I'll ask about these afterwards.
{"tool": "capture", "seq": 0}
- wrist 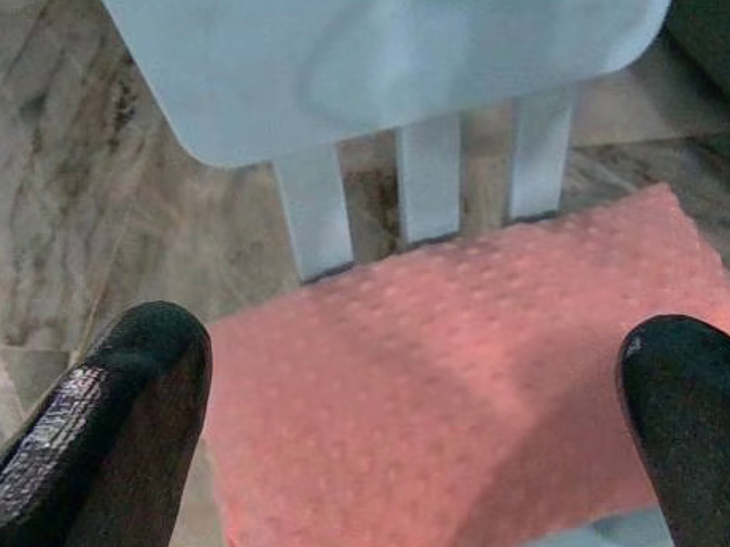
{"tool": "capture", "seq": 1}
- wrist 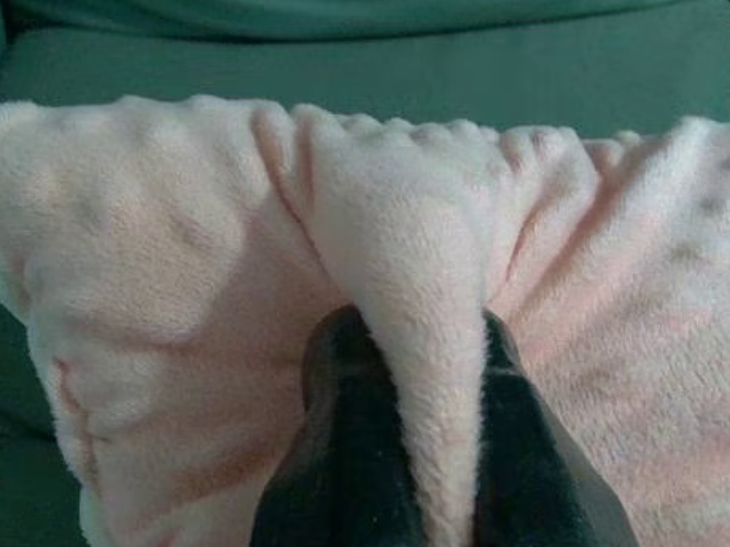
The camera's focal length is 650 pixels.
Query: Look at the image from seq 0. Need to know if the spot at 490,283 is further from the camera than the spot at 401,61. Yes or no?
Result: Yes.
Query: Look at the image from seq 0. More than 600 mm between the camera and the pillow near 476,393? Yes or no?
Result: No.
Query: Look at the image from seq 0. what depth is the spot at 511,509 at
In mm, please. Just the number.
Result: 399
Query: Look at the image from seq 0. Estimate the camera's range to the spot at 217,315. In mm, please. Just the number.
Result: 869
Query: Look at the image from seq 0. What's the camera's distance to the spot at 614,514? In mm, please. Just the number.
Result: 431
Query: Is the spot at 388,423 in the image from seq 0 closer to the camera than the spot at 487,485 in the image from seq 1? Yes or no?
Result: No.
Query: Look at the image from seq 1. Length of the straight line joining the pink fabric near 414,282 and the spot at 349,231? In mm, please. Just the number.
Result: 21
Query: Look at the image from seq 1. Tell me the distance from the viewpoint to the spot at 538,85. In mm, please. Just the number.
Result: 437
